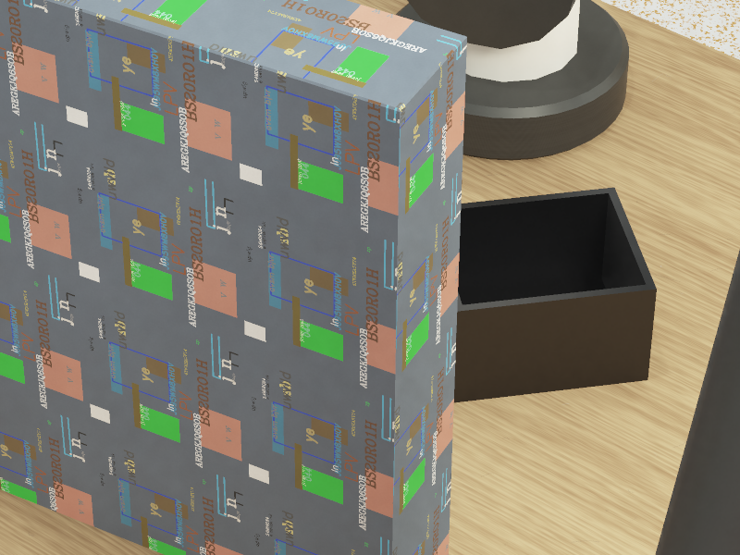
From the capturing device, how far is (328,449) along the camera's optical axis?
112.0 centimetres

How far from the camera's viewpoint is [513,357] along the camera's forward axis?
128.8 cm

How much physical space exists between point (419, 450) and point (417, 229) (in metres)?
0.124

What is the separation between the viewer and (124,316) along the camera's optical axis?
1.135 meters

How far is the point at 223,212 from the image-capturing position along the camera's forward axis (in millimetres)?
1068

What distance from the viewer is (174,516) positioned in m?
1.197

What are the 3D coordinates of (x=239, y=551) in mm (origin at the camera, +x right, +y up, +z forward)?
(-58, -123, 1189)

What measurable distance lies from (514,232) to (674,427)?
13.2 cm

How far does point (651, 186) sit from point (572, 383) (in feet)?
0.567

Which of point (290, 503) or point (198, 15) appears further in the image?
point (290, 503)

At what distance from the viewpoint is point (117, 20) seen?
1036 mm

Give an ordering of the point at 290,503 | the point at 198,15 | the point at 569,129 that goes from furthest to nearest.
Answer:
the point at 569,129 > the point at 290,503 > the point at 198,15

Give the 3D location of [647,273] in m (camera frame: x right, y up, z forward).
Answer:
(0.134, 0.002, 1.286)

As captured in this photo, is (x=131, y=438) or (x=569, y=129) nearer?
(x=131, y=438)

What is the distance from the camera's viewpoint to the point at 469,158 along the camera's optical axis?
1.454 metres

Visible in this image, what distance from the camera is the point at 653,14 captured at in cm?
286.2

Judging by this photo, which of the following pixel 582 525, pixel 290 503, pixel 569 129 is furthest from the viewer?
pixel 569 129

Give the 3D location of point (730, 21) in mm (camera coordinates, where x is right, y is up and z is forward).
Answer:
(386, 274, 2852)

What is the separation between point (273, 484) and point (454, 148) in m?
0.186

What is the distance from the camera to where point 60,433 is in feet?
3.945

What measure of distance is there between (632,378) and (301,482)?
0.773 feet

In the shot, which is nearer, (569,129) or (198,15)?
(198,15)

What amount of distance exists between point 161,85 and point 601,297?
12.26 inches
